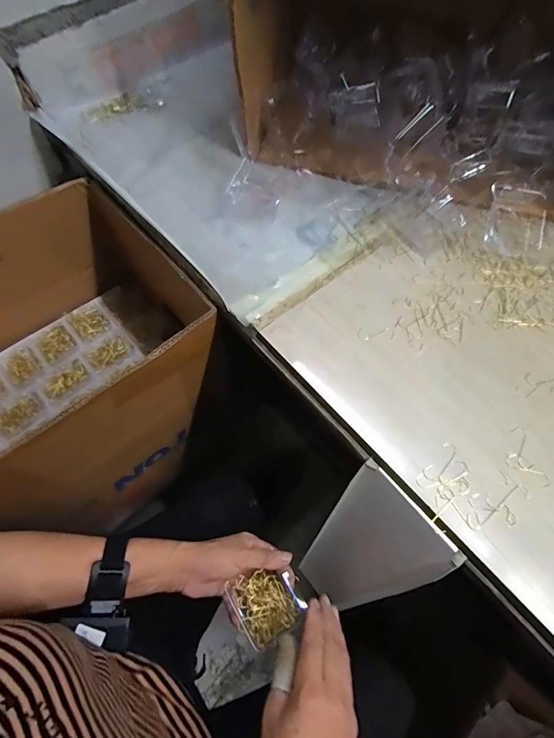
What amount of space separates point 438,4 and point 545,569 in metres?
1.04

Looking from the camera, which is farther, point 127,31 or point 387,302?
point 127,31

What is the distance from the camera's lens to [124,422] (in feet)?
1.62

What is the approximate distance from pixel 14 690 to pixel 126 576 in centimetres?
16.6

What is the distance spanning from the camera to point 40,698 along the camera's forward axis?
9.11 inches

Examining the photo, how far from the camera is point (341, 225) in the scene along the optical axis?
1.682 feet

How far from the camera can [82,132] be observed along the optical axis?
0.58 m

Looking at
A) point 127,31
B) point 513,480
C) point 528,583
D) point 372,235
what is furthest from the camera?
point 127,31

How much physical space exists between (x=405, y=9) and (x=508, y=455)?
930 mm

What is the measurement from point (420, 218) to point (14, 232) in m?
0.55

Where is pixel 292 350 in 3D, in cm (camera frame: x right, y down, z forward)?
(1.7, -2.1, 43.5)

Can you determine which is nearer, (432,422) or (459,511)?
(459,511)

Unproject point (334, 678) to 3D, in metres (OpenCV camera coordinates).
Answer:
(0.049, 0.265, 0.329)

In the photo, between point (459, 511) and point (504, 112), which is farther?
point (504, 112)

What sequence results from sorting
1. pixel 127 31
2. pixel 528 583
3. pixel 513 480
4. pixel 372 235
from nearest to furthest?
pixel 528 583, pixel 513 480, pixel 372 235, pixel 127 31

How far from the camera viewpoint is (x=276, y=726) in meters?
0.31

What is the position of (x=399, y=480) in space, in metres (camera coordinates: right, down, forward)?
(0.117, 0.108, 0.371)

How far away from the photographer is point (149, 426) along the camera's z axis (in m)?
0.54

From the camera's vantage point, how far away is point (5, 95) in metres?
0.53

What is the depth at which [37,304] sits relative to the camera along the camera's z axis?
24.66 inches

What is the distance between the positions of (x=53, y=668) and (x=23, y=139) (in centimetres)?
68.3

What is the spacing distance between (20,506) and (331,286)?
47.0cm

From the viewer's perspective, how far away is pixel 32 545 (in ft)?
1.21
